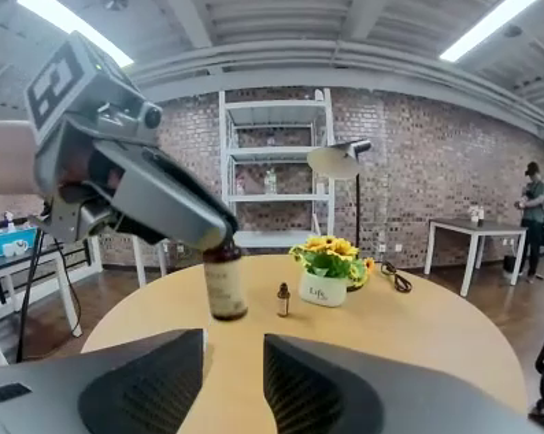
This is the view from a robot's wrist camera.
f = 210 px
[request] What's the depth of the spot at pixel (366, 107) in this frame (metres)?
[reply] The camera is 2.456 metres from the spot at pixel (366, 107).
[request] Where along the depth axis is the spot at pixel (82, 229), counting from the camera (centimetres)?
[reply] 12.1 centimetres.
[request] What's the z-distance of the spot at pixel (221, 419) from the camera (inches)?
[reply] It's about 7.8 inches away.
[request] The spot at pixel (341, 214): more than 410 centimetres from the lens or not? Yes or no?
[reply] No
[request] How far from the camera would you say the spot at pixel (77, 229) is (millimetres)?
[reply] About 119 millimetres from the camera.
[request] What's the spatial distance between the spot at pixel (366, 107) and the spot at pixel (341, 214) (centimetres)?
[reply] Around 141.2 centimetres.
